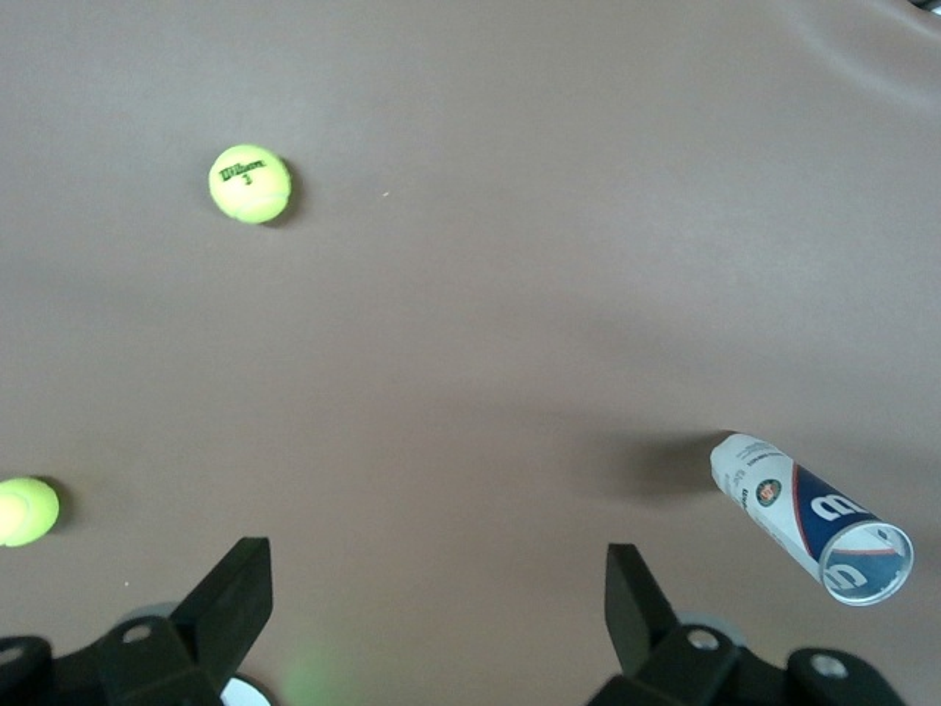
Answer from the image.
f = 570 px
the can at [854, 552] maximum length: 213 millimetres
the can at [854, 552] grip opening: 68 millimetres
